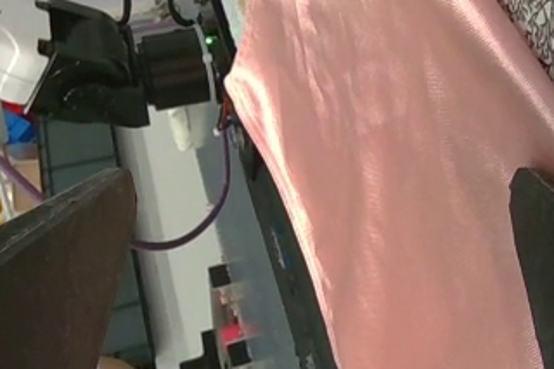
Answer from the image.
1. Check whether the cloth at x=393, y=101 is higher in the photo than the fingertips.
yes
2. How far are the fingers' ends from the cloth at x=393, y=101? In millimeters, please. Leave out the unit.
70
